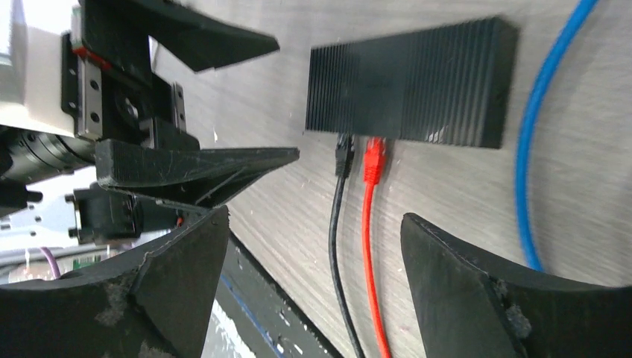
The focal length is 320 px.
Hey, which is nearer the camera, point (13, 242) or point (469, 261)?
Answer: point (469, 261)
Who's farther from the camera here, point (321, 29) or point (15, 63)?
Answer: point (321, 29)
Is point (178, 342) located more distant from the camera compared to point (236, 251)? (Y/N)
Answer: N
